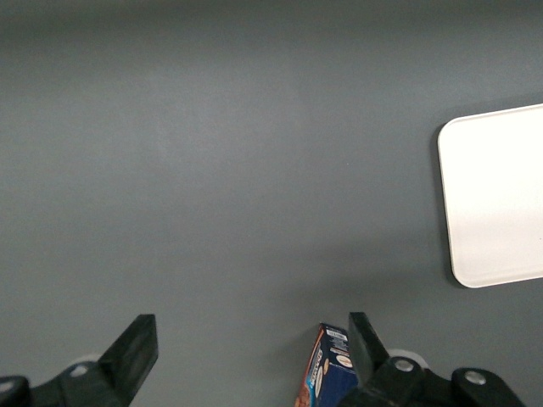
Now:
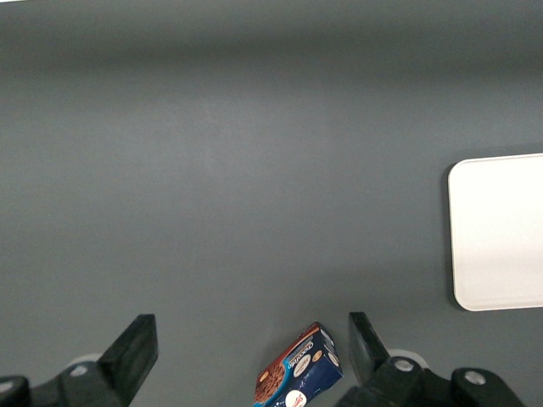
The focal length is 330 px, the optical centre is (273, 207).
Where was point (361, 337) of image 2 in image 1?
on the gripper
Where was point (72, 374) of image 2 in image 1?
on the gripper
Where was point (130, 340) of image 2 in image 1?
on the gripper
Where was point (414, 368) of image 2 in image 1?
on the gripper
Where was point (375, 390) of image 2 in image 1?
on the gripper
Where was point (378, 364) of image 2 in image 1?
on the gripper
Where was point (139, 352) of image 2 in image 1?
on the gripper
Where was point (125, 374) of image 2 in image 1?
on the gripper
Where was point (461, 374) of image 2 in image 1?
on the gripper
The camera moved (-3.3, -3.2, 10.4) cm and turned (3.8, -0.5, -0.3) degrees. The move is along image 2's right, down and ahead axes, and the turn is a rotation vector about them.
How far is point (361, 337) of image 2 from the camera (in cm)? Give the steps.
In image 1: it moves with the camera, so can't triangulate
Estimated depth ≈ 12.4 cm
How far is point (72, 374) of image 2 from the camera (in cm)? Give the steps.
In image 1: it moves with the camera, so can't triangulate
Estimated depth ≈ 10.1 cm
